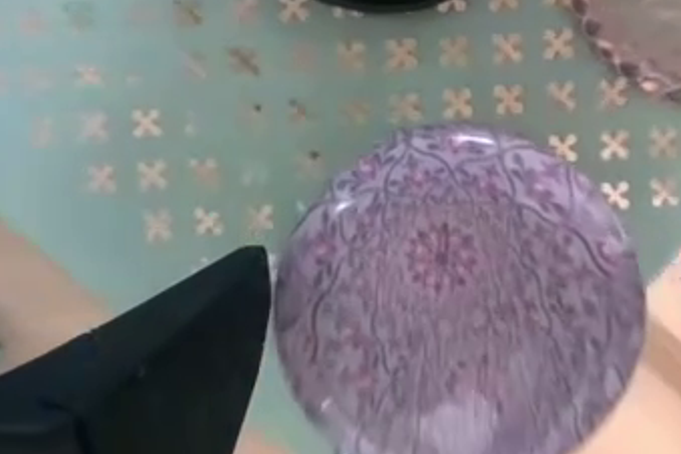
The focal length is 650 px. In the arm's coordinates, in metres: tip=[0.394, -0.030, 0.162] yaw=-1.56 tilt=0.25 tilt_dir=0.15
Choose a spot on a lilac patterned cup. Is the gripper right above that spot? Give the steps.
Lilac patterned cup: at (459, 300)
Where the gripper would land: (496, 280)
Offset right in the image: about -0.006 m
Offset up in the image: about -0.002 m
Image right, in the arm's axes = (cos(yaw), sin(yaw)) = (cos(-1.56), sin(-1.56)) = (0.011, -1.000)
Image up, in the arm's axes = (-sin(yaw), cos(yaw)) = (1.000, 0.011)
Move = offset right * image right + offset up * image up = -0.006 * (0.011, -1.000) + (-0.002) * (1.000, 0.011) = (-0.002, 0.006) m
New position = tip + move = (0.394, -0.030) + (-0.002, 0.006) = (0.392, -0.024) m
Length of the move = sqrt((-0.002)^2 + 0.006^2) = 0.006 m
Lined up (within 0.02 m)? 0.006 < 0.02, so yes
